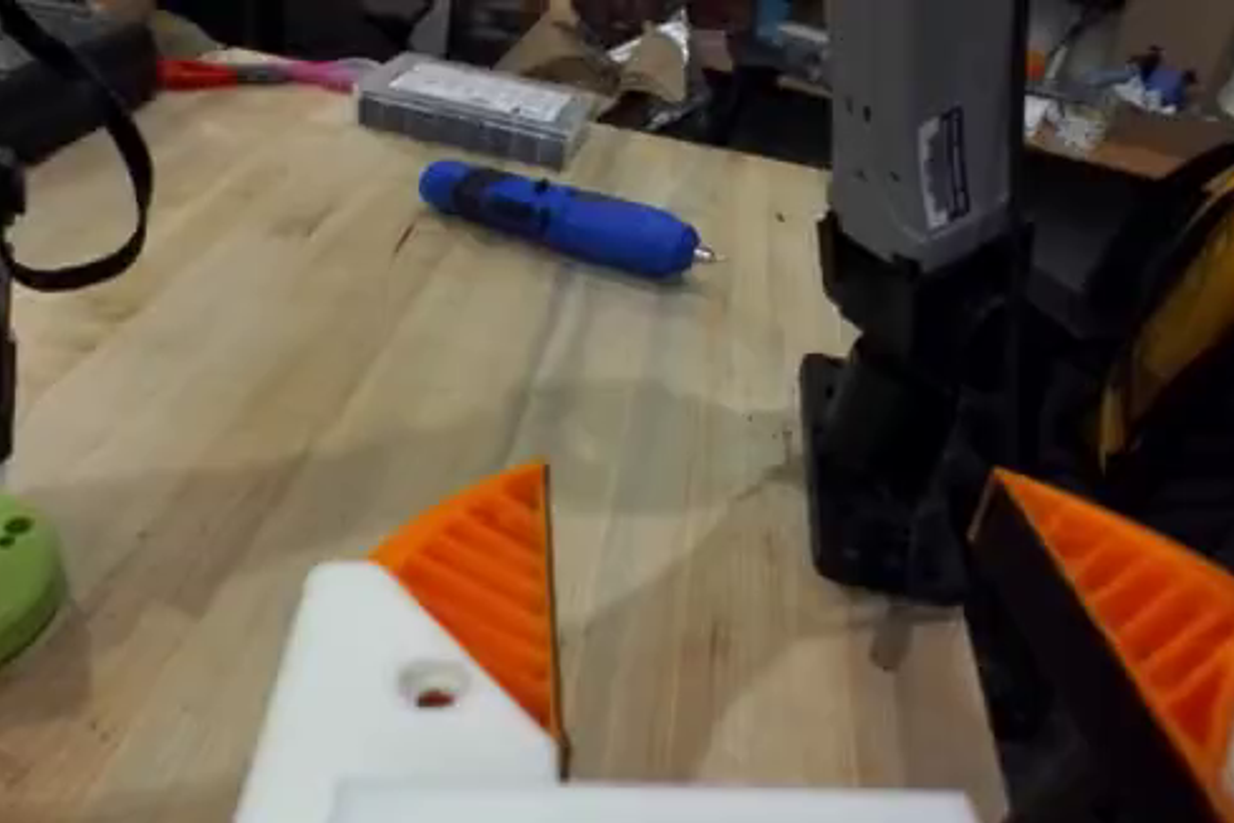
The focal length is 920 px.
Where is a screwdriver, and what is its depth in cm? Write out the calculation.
Position in the image: (566, 220)
Edge pixels: (556, 250), (573, 187)
Apparent size = sqrt((573 - 556)^2 + (250 - 187)^2) = 65 px
Actual size ≈ 4.5 cm
Distance = focal length * actual size / apparent size = 920 * 4.5 / 65 = 63.7 cm
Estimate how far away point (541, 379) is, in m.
0.525
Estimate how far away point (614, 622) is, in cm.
38.7
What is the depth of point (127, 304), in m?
0.522
